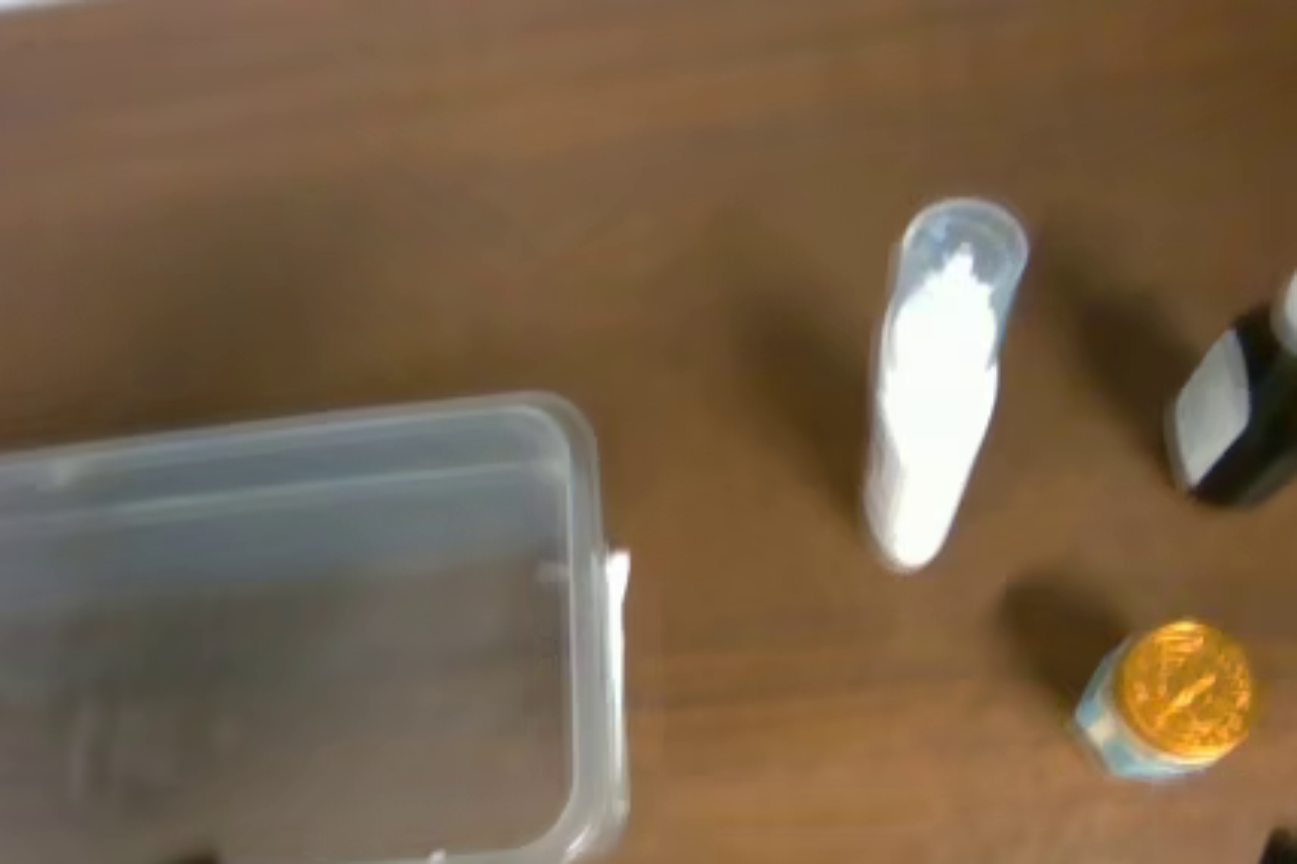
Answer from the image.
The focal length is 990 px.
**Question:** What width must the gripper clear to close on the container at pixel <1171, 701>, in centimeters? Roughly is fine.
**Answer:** 4 centimeters

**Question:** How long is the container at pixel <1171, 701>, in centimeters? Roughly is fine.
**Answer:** 6 centimeters

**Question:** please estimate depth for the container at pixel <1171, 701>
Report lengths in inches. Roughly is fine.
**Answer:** 11 inches

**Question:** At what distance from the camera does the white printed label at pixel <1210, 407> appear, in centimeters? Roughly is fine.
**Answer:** 32 centimeters

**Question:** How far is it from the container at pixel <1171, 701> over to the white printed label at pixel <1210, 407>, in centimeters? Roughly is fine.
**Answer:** 10 centimeters

